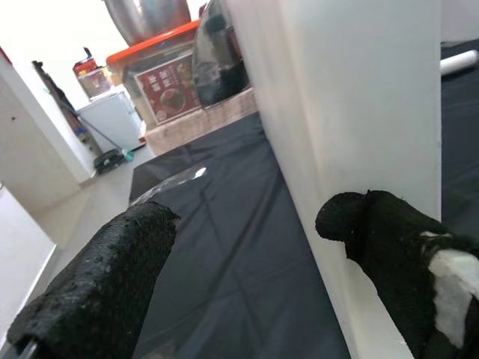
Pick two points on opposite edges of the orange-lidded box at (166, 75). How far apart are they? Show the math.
Real span ≈ 26.4 cm
Edge pixels: (151, 38), (182, 115)
Apparent span = √((182 - 151)² + (115 - 38)²) = 83 px
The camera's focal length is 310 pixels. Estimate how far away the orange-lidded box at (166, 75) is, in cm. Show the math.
Distance from the camera = focal length · real span / apparent span = 310 · 26.4 / 83 = 98.6 cm
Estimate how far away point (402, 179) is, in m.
0.10
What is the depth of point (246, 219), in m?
0.39
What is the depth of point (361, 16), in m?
0.08
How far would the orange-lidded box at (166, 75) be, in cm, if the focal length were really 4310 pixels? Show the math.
Distance from the camera = focal length · real span / apparent span = 4310 · 26.4 / 83 = 1370.9 cm
